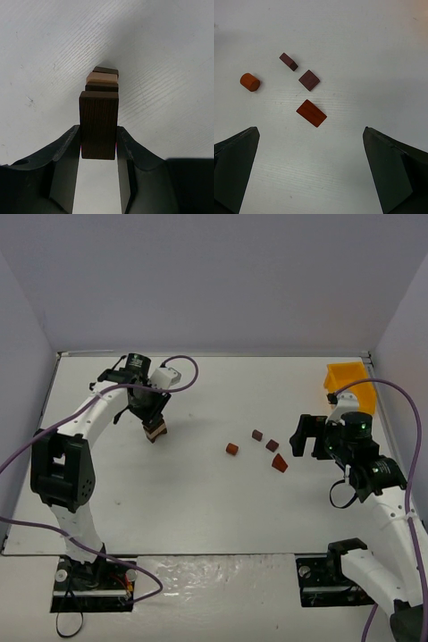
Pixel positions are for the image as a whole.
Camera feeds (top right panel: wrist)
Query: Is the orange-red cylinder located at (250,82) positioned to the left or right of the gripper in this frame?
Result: Should be left.
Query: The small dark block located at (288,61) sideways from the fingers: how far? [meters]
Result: 0.04 m to the left to line up with the small dark block located at (288,61).
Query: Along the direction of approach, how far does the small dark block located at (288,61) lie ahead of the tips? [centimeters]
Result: About 20 cm, forward only.
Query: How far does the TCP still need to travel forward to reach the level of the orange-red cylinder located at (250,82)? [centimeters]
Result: The orange-red cylinder located at (250,82) is 18 cm ahead.
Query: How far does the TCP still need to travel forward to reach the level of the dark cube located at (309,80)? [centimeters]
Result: Approx. 18 cm.
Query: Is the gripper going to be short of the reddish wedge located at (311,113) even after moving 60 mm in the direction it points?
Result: Yes
